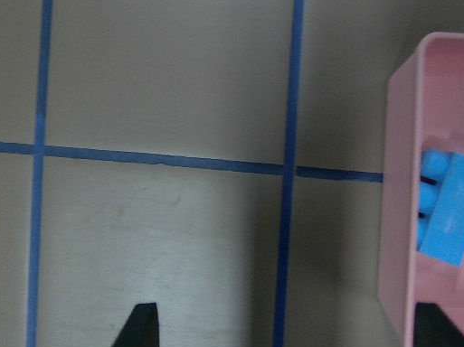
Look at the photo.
What is the lateral distance, with direction, from the gripper tips to the light-blue block near (449,202)? Answer: Right by 15.7 centimeters
Still short of the light-blue block near (449,202) after the jaws advance 45 centimeters straight ahead? Return a boolean. Answer: False
